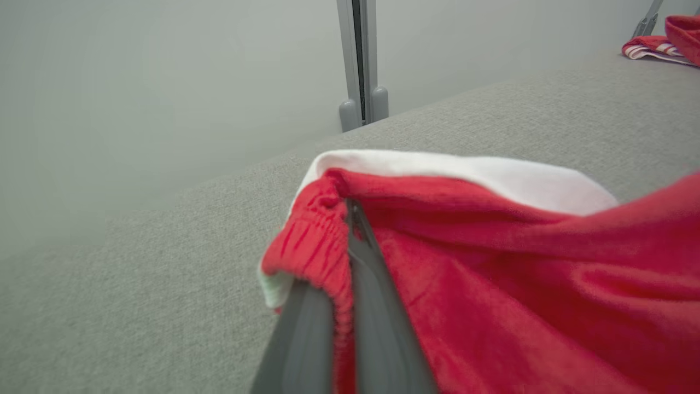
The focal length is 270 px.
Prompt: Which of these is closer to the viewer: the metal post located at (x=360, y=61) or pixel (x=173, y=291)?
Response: pixel (x=173, y=291)

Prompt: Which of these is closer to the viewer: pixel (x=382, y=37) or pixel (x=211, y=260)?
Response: pixel (x=211, y=260)

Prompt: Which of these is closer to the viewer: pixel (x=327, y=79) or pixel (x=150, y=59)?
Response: pixel (x=150, y=59)

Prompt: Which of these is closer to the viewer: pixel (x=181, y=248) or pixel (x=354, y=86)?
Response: pixel (x=181, y=248)

